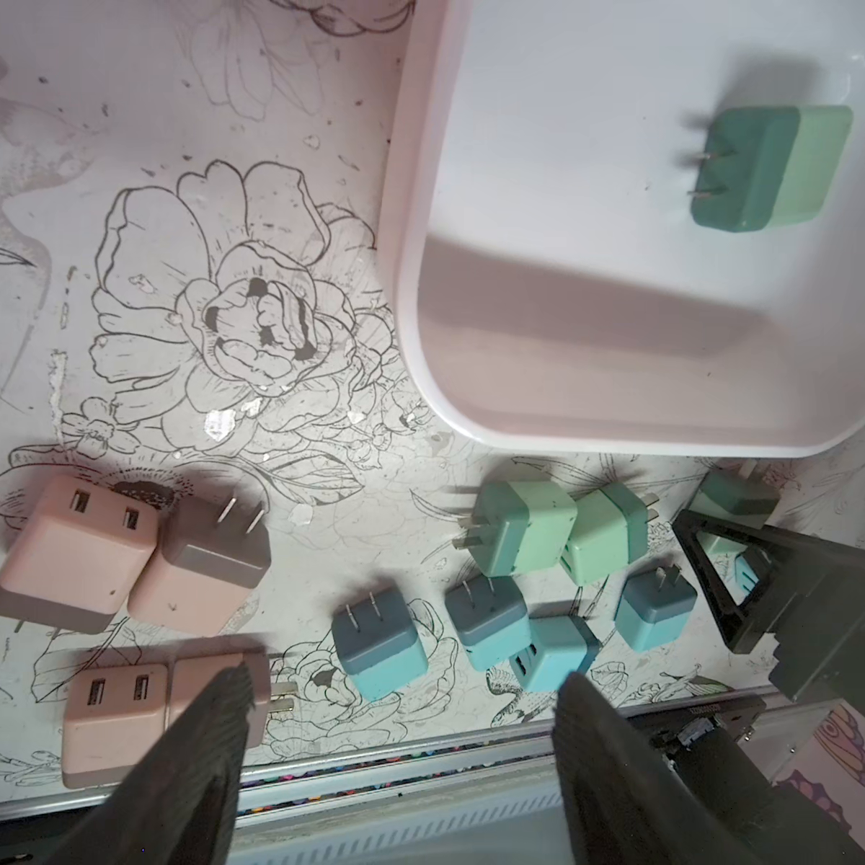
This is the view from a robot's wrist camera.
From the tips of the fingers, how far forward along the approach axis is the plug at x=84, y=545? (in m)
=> 0.072 m more.
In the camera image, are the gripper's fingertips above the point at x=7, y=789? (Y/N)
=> Y.
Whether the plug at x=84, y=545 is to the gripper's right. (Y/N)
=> N
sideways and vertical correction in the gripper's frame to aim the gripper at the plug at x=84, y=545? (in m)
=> The gripper should go 0.112 m to the left and 0.024 m down.
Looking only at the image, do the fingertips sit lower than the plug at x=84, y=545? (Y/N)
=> Y.
